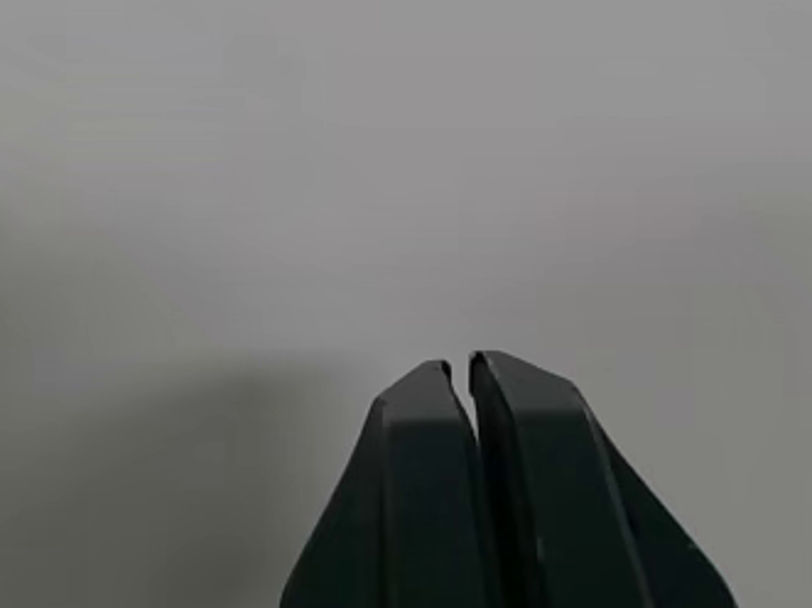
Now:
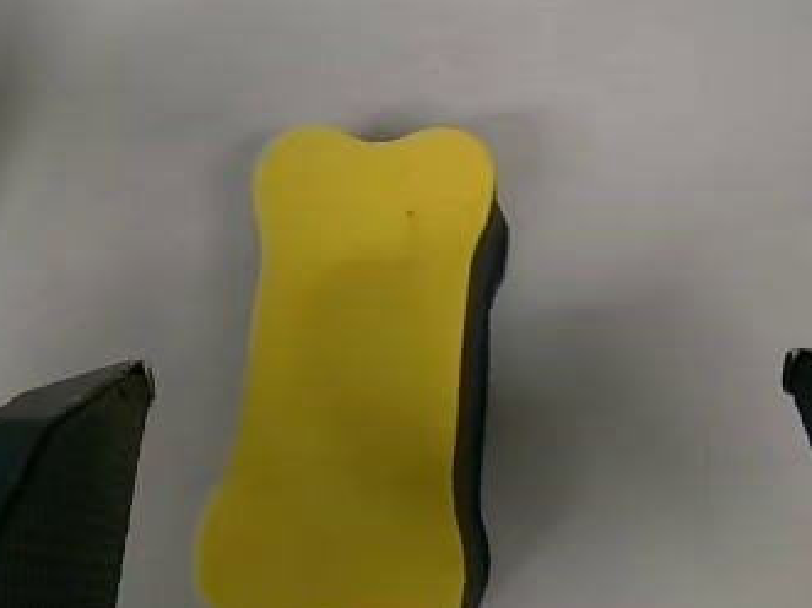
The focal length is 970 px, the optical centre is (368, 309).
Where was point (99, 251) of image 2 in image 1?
out of view
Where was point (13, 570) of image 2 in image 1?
on the gripper
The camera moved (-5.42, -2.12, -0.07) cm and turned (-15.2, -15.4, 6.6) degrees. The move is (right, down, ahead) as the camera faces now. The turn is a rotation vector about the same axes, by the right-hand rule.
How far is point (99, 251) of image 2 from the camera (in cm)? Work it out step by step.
Match in image 1: out of view, so can't triangulate
Estimated depth ≈ 15.7 cm
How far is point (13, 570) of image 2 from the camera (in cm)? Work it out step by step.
Match in image 1: it moves with the camera, so can't triangulate
Estimated depth ≈ 6.8 cm
